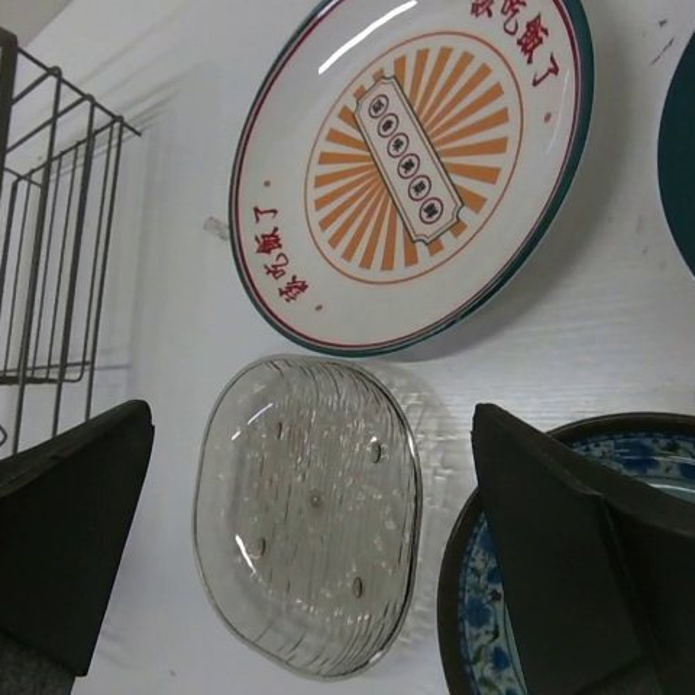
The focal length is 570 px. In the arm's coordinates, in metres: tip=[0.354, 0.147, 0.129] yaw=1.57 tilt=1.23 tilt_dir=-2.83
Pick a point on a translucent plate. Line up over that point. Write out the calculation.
Translucent plate: pixel (307, 507)
Going straight down, the gripper lands at: (498, 440)
Offset right in the image ≈ -0.104 m
Offset up in the image ≈ -0.028 m
Image right, in the arm's axes = (cos(yaw), sin(yaw)) = (cos(1.57), sin(1.57)) = (0.001, 1.000)
Image up, in the arm's axes = (-sin(yaw), cos(yaw)) = (-1.000, 0.001)
Move = offset right · image right + offset up · image up = -0.104 · (0.001, 1.000) + (-0.028) · (-1.000, 0.001) = (0.028, -0.104) m
Target = tip + move = (0.354, 0.147) + (0.028, -0.104) = (0.382, 0.043) m
Length of the move = √(0.028² + (-0.104)²) = 0.108 m
Already lined up (within 0.02 m)? 0.108 ≥ 0.02, so no
